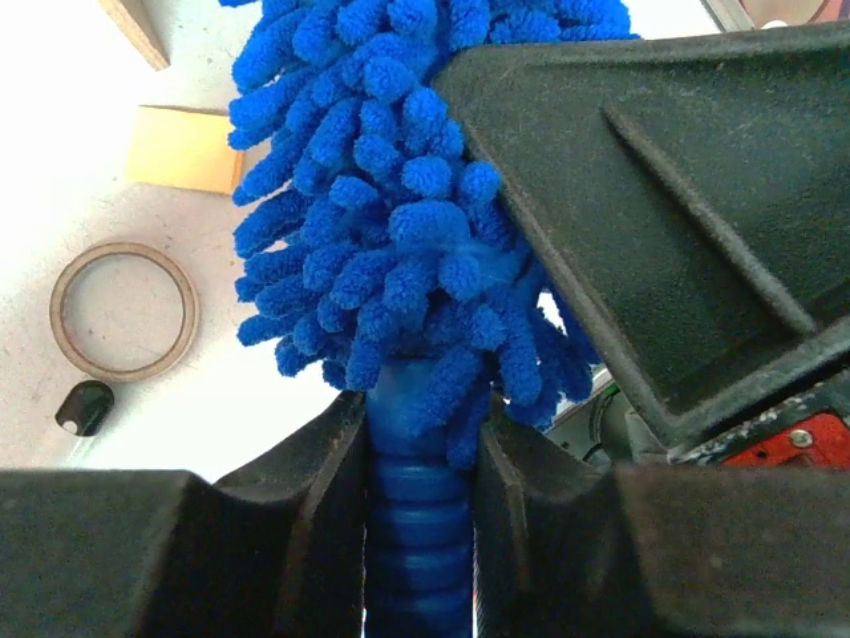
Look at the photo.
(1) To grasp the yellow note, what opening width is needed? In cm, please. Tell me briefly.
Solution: Somewhere near 5.2 cm.
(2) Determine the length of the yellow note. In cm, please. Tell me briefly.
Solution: 7.6 cm, roughly.
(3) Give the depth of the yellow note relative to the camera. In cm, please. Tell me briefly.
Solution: The camera is 35.2 cm from the yellow note.
